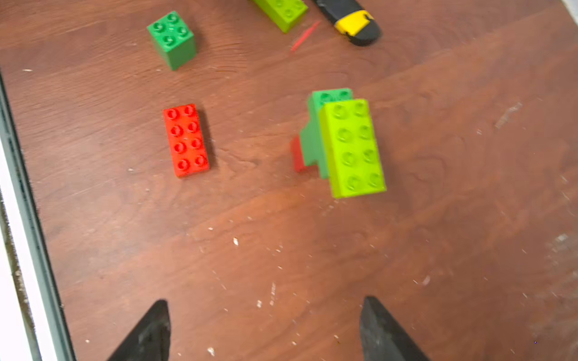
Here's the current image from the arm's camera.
- the lime green block at pixel (348, 144) vs the green square at pixel (172, 37) nearer: The lime green block.
- the lime green block at pixel (348, 144)–the green square at pixel (172, 37) distance: 0.191 metres.
- measured distance the spot at (519, 318) to the spot at (281, 325): 0.258 metres.
- extra camera distance the spot at (513, 20) compared to the spot at (147, 186): 0.124 metres.
- the spot at (281, 325) z-depth: 0.305 metres.
- the spot at (481, 190) range from camera: 0.369 metres.
- the spot at (519, 318) camera distance: 0.360 metres.
- sensor-to-spot at (432, 196) distance: 0.354 metres.
